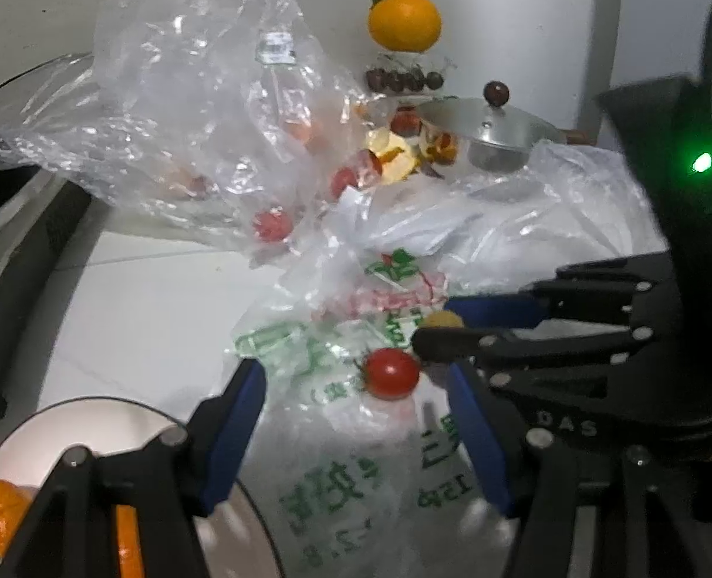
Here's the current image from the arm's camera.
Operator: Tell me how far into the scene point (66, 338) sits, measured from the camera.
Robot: 201 mm.
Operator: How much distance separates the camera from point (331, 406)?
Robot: 176 mm.
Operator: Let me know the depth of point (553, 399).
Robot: 89 mm.
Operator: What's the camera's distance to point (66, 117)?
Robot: 236 mm.
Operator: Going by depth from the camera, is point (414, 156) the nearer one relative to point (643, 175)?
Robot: No.
